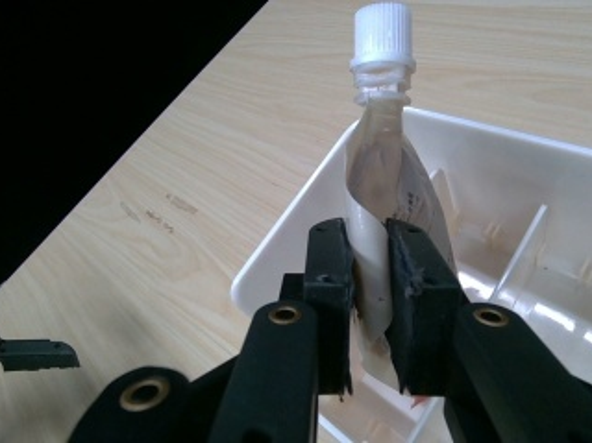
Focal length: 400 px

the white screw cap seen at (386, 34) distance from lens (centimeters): 9.2
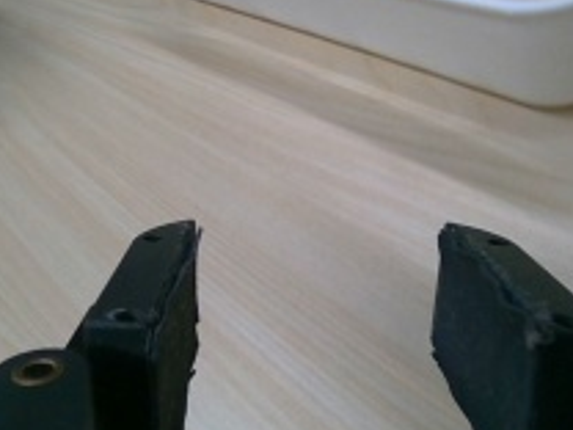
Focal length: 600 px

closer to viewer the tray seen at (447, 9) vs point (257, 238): tray seen at (447, 9)
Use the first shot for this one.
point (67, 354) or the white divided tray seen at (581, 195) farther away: point (67, 354)
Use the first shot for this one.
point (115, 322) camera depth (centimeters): 33.9
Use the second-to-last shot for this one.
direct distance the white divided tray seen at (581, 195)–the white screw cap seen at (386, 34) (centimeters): 12.1
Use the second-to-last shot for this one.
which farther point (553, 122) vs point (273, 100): point (273, 100)
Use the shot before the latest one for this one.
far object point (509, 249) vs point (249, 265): point (509, 249)
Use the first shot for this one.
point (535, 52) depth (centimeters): 29.2
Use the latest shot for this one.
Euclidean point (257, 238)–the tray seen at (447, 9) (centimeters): 9.3
